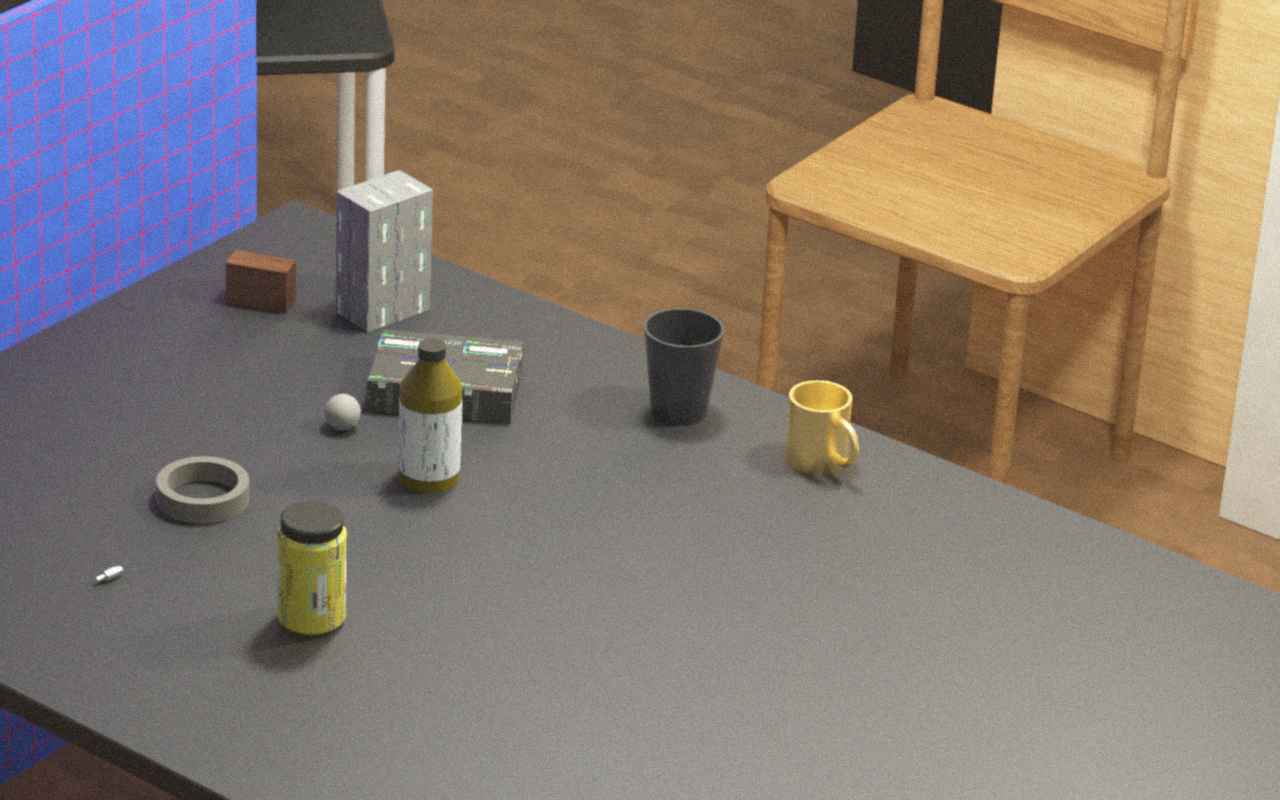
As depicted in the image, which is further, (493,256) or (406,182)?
(493,256)

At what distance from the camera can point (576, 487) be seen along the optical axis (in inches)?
162.80

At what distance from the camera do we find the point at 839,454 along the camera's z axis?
13.714 ft

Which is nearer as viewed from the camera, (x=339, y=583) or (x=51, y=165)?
(x=339, y=583)

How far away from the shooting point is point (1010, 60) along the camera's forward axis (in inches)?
216.20

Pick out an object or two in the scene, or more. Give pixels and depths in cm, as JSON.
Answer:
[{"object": "box", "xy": [467, 358], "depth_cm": 428.7}, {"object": "bottle", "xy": [430, 422], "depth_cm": 406.6}]

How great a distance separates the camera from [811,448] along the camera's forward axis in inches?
164.03

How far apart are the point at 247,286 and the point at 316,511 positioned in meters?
0.666

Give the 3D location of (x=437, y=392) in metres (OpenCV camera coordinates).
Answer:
(-0.215, -0.008, 4.055)

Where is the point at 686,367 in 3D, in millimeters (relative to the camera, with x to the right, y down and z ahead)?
(51, -36, 4212)

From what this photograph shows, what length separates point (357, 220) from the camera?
435.7cm

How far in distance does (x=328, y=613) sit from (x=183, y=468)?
1.094ft

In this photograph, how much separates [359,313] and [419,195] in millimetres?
157

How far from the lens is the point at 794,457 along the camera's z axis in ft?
13.727

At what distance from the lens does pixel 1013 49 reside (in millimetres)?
5481

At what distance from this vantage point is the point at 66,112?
14.439 ft

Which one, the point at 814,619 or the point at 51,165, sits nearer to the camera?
the point at 814,619

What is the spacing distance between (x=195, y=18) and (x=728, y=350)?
1.456m
